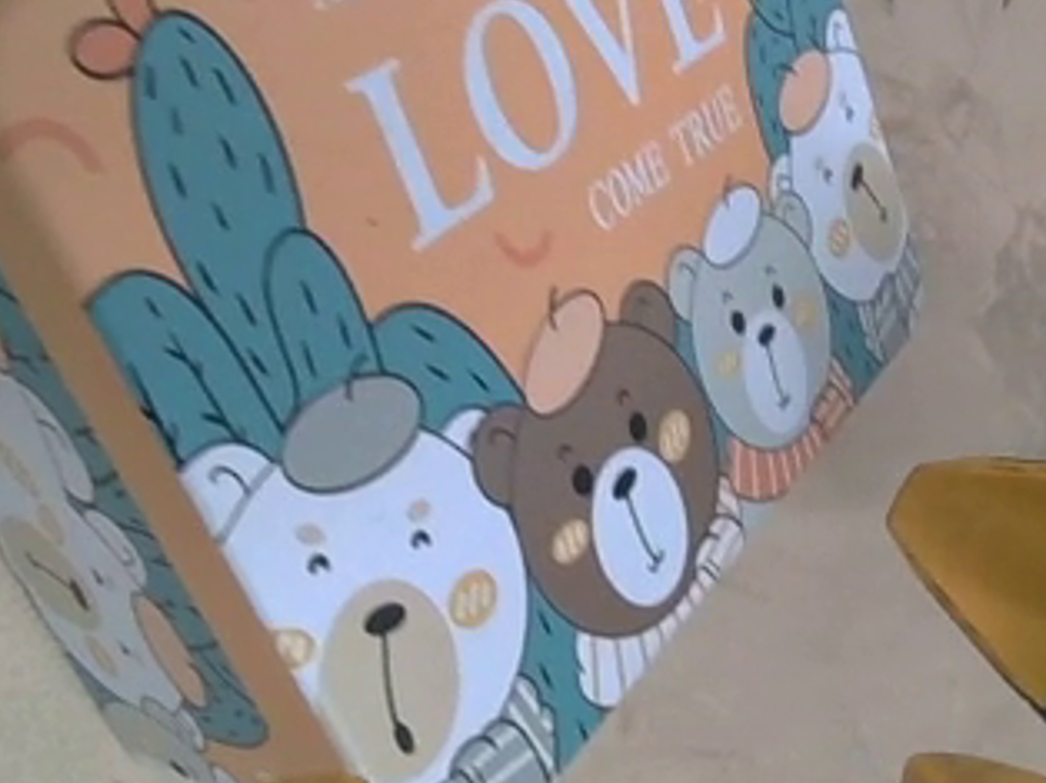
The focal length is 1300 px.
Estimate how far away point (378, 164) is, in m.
0.171
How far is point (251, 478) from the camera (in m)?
0.155
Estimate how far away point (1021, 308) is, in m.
0.505
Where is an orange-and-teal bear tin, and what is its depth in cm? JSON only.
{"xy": [368, 271], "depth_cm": 16.9}
